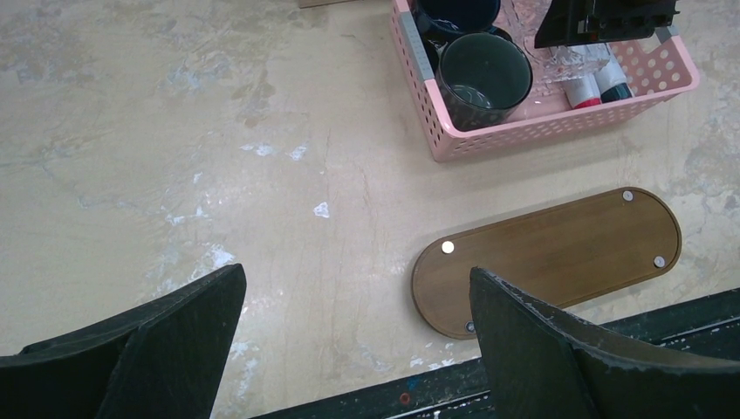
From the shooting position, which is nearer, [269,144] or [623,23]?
[623,23]

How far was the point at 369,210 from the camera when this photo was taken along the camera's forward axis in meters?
0.40

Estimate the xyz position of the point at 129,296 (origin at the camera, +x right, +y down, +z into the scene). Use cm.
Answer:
(-23.2, 8.1, 35.3)

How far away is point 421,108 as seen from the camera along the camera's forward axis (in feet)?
1.37

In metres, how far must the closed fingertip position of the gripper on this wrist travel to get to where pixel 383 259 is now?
0.24

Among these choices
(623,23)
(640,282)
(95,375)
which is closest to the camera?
(95,375)

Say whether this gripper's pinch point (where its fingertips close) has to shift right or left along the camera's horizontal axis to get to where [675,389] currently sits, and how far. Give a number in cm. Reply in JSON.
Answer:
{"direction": "right", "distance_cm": 4.5}

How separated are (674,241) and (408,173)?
0.30 meters

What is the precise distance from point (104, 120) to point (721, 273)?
70.9cm

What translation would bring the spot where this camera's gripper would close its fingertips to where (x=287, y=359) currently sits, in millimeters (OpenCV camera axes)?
(-76, 116, 207)

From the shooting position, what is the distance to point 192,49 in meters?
0.43

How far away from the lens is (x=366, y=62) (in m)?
0.45

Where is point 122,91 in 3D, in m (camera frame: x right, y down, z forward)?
(-0.274, -0.130, 0.404)

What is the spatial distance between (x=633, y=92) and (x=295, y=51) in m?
0.41

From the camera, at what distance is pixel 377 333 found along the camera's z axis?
0.37 metres

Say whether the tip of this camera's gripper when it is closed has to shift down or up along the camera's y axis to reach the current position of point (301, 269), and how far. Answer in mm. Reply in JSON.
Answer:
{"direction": "down", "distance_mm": 34}

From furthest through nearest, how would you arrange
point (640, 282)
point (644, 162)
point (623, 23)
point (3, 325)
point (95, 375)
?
1. point (644, 162)
2. point (640, 282)
3. point (3, 325)
4. point (623, 23)
5. point (95, 375)

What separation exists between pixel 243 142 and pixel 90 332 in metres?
0.35

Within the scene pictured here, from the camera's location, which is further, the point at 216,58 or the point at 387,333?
the point at 216,58

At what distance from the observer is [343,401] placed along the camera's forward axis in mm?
353

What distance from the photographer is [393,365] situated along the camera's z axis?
0.36m

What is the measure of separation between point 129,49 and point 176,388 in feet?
1.49

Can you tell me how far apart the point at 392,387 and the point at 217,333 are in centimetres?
28.1

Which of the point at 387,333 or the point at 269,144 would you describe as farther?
the point at 269,144

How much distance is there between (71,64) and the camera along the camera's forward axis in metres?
0.41

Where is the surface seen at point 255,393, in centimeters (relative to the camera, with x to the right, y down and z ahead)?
(-11.0, 16.8, 34.5)

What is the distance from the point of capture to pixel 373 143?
422 millimetres
